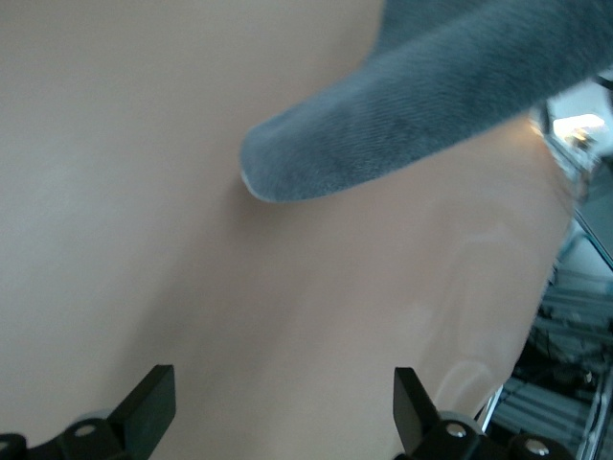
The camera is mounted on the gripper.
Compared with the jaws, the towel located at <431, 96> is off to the right.
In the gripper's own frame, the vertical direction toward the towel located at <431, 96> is up.
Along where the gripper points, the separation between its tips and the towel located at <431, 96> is 83mm.
